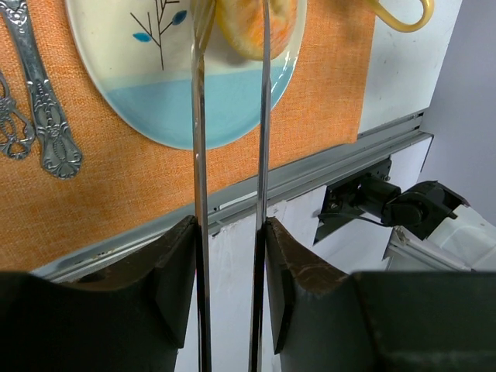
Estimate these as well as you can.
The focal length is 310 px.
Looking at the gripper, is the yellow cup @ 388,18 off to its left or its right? Right.
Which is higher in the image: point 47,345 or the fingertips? The fingertips.
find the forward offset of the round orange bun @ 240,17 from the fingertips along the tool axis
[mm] 143 mm.
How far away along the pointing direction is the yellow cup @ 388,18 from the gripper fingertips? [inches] 9.7 in.
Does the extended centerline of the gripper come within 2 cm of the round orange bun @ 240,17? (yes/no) No.
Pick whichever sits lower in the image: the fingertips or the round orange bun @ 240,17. The fingertips.
